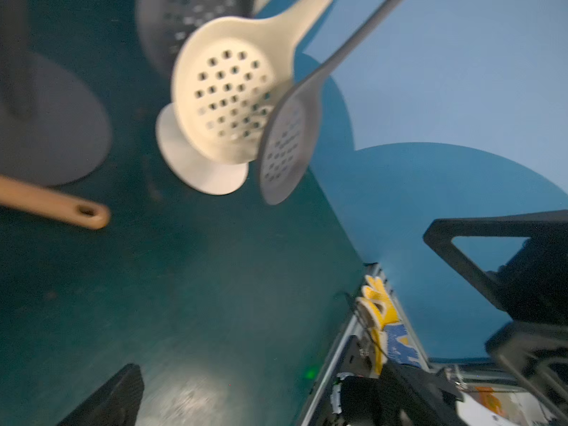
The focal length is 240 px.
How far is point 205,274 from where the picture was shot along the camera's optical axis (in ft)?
0.91

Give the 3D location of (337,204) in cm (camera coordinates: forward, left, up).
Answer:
(58.8, -12.4, 1.5)

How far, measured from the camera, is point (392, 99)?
1.507 feet

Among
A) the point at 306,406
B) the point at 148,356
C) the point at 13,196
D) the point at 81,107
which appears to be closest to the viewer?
the point at 13,196

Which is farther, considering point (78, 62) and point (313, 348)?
point (313, 348)

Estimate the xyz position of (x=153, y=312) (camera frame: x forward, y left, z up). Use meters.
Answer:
(0.224, 0.134, -0.095)

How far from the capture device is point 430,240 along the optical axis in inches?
6.60

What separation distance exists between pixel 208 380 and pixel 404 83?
50.9 centimetres

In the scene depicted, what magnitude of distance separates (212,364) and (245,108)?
249 millimetres

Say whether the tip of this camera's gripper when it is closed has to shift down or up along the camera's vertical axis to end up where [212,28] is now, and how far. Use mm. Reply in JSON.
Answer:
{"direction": "up", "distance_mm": 182}

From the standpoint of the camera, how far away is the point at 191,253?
275mm

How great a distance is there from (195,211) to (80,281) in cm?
13.8

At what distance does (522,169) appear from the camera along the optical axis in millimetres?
415

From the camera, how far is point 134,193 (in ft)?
0.82

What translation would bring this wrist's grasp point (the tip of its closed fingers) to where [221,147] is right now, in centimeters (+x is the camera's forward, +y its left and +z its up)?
(12.4, 4.8, 11.1)

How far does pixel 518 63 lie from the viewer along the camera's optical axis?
1.233 ft

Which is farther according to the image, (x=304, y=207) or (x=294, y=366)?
(x=304, y=207)

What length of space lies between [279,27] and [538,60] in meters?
0.38

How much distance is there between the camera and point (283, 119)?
199mm

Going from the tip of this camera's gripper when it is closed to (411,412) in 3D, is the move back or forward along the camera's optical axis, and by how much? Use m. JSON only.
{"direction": "back", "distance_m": 0.019}

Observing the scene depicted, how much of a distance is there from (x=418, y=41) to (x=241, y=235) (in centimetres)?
39.5

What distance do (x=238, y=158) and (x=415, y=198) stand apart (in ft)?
1.35

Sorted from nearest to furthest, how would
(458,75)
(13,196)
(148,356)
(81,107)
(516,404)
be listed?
(13,196), (148,356), (81,107), (458,75), (516,404)

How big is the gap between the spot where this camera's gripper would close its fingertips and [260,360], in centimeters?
23.6

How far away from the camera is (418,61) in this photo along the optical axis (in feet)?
1.39

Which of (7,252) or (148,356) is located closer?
(7,252)

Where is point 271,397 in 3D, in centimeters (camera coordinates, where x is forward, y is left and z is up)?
(28.7, 1.7, -22.0)
